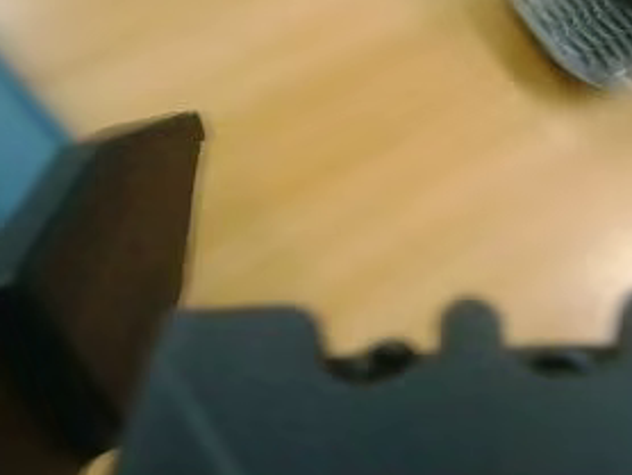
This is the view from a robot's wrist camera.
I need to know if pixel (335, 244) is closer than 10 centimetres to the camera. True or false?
false

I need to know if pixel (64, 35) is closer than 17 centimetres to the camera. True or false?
false

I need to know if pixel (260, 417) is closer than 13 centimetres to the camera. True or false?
true

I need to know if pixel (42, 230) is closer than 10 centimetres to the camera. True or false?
true

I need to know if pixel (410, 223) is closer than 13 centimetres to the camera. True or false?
false

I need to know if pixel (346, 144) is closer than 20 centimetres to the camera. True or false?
false

